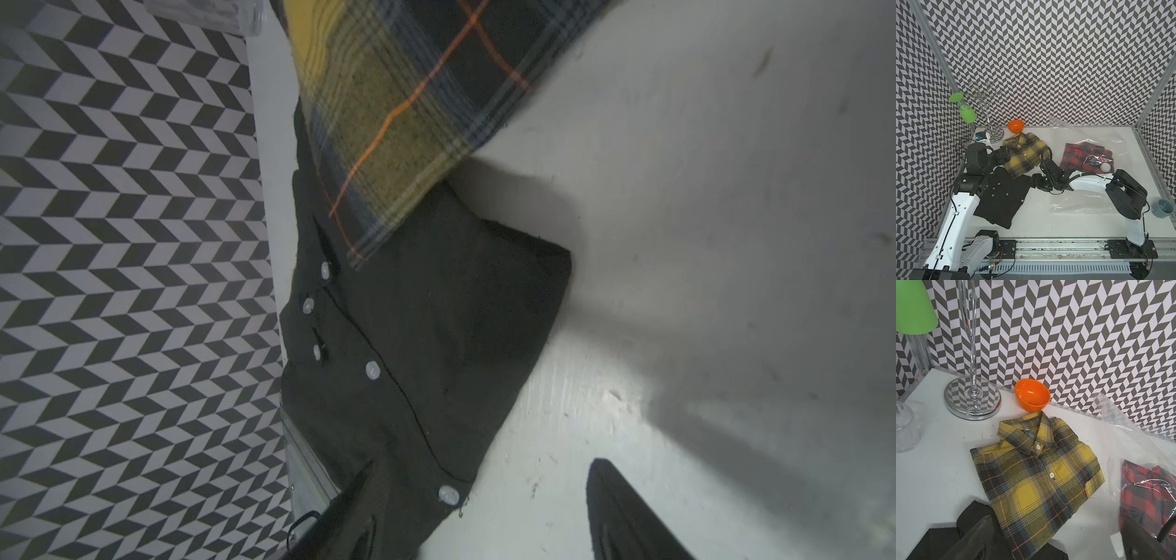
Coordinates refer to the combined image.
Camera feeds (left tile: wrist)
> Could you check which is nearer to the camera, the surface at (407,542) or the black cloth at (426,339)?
the black cloth at (426,339)
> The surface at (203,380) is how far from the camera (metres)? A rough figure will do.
0.43 m
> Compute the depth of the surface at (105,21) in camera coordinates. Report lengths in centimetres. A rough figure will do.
30 cm
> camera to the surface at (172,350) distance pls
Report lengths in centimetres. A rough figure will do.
40 cm
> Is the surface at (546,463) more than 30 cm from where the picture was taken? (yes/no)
no
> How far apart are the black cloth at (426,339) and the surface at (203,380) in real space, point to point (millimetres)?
451 mm
